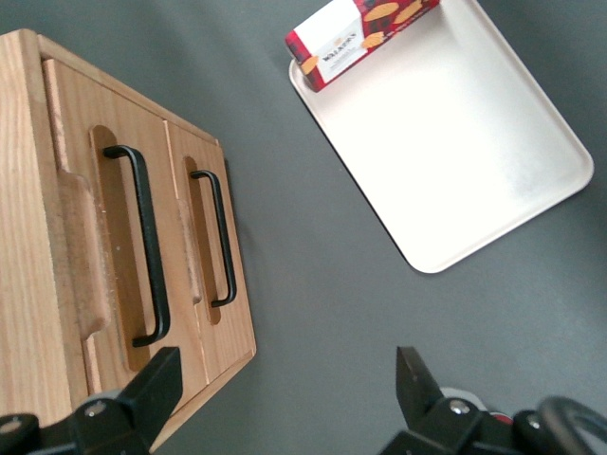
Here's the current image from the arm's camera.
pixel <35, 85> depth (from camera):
26 centimeters
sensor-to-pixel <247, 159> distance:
58 centimeters
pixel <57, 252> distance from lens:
25 centimeters
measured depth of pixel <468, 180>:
51 centimeters
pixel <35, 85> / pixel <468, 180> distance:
49 centimeters
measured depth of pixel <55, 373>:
25 centimeters
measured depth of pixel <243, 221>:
58 centimeters
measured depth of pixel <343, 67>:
52 centimeters
